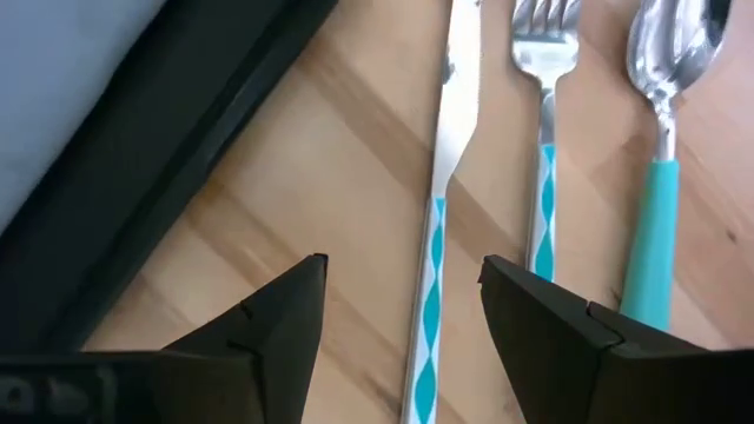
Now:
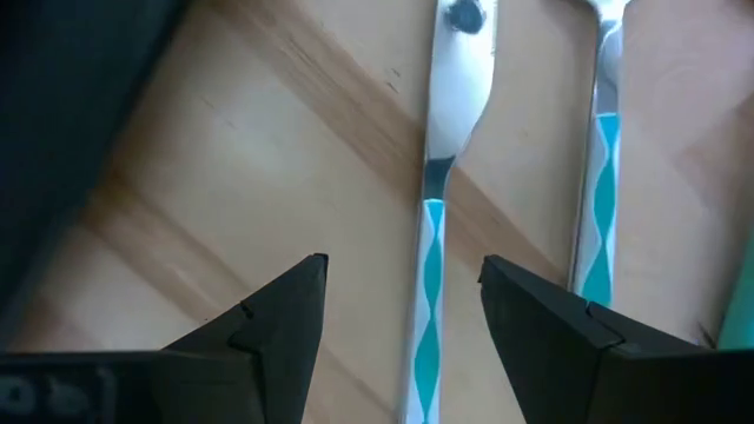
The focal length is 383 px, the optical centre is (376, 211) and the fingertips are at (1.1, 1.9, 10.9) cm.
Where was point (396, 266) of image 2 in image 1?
[410, 242]
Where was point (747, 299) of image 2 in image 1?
[636, 268]
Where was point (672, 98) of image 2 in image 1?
[586, 137]
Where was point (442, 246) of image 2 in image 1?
[443, 229]
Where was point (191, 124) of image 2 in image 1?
[272, 144]
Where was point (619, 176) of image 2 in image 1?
[556, 184]
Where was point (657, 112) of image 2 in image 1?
[578, 145]
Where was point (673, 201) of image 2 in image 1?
[590, 203]
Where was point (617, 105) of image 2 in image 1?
[553, 139]
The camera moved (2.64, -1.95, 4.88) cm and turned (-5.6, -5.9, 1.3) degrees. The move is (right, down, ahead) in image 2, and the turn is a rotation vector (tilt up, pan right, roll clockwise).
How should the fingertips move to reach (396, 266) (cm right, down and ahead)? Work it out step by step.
Same point in image 1: (410, 242)
Lens distortion: small
Without the rotation = (410, 242) rotated by (5.6, 5.9, -1.3) degrees = (450, 203)
Disparity in y = 203 − 266 = -63 px
Pixels from centre = 203 − 211 = -8 px
Depth = (focal length × move down − pixels from centre × move ahead) ÷ disparity = (383 × (-1.95) − (-8) × 4.88) ÷ (-63) = (-746.85 − (-39.04)) ÷ (-63) = -707.81 ÷ (-63) = 11.2 cm
Right of the camera = (x − centre x) × depth ÷ focal length = (396 − 376) × 11.2 ÷ 383 = 0.6 cm
Down from the camera = (y − centre y) × depth ÷ focal length = (266 − 211) × 11.2 ÷ 383 = 1.6 cm
Offset = (right, down, depth) − fingertips = (0.6, 1.6, 11.2) − (1.1, 1.9, 10.9) = (-0.5, -0.3, 0.3) cm
Is that point where the fingertips would close? yes
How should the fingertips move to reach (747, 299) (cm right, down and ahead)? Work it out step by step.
Same point in image 1: (636, 268)
Lens distortion: small
Without the rotation = (636, 268) rotated by (5.6, 5.9, -1.3) degrees = (696, 226)
Disparity in y = 226 − 299 = -73 px
Pixels from centre = 226 − 211 = 15 px
Depth = (focal length × move down − pixels from centre × move ahead) ÷ disparity = (383 × (-1.95) − 15 × 4.88) ÷ (-73) = (-746.85 − 73.2) ÷ (-73) = -820.05 ÷ (-73) = 11.2 cm
Right of the camera ≈ 11.0 cm
Down from the camera ≈ 2.6 cm
Offset = (right, down, depth) − fingertips = (11.0, 2.6, 11.2) − (1.1, 1.9, 10.9) = (9.9, 0.7, 0.3) cm
Is that point where the fingertips would close? no
